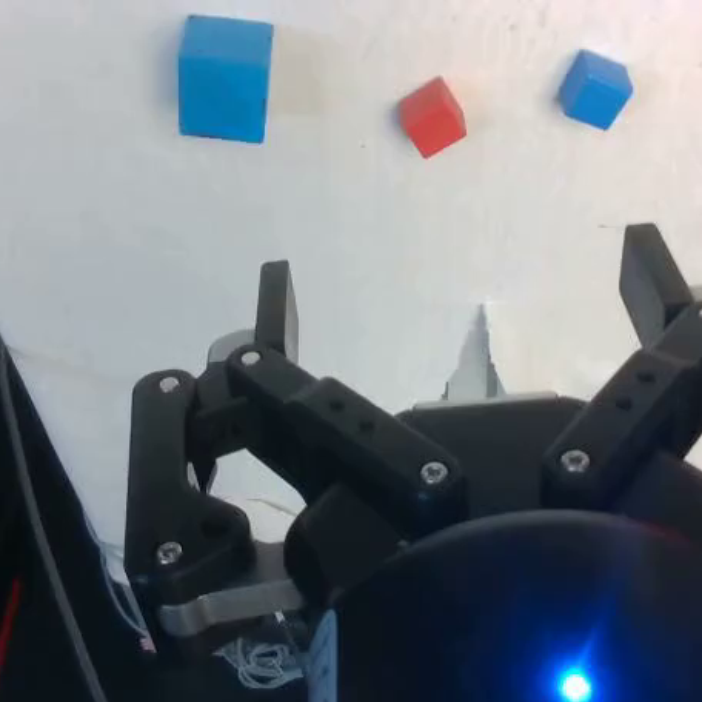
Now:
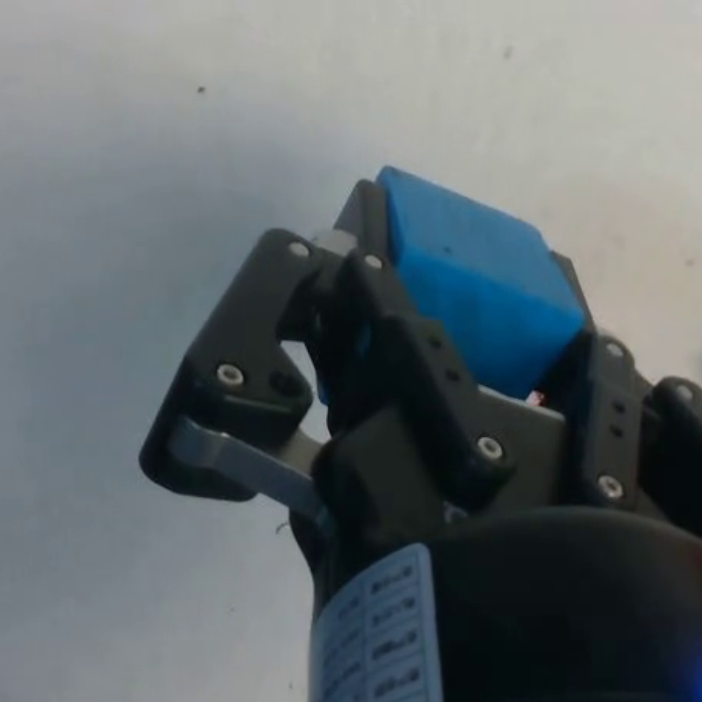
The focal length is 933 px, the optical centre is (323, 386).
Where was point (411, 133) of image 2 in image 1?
out of view
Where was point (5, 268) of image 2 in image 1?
[44, 106]
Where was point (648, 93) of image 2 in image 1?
out of view
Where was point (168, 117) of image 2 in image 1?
out of view
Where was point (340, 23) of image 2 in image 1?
out of view
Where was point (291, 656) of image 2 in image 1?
[306, 362]
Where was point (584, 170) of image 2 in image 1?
out of view
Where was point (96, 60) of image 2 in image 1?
out of view
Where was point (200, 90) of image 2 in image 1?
out of view
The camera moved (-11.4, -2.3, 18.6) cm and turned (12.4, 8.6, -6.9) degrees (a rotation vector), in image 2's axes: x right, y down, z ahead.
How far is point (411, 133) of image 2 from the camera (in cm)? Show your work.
Same point in image 1: out of view, so can't triangulate
Depth by eye ≈ 36.5 cm
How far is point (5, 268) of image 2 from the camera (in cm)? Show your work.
Same point in image 1: (44, 106)
Lens distortion: small
With the camera's turn undone = (44, 106) rotated by (-12.4, -8.6, 6.9) degrees = (-76, 267)
Parallax in x = -76 - 5 = -81 px
Pixels from centre = -76 - 323 = -399 px
Depth = (focal length · move right - pixels from centre · move ahead) / parallax = (933 · (-11.4) - (-399) · 18.6) / (-81) = (-10636.2 - (-7421.4)) / (-81) = -3214.8 / (-81) = 39.7 cm
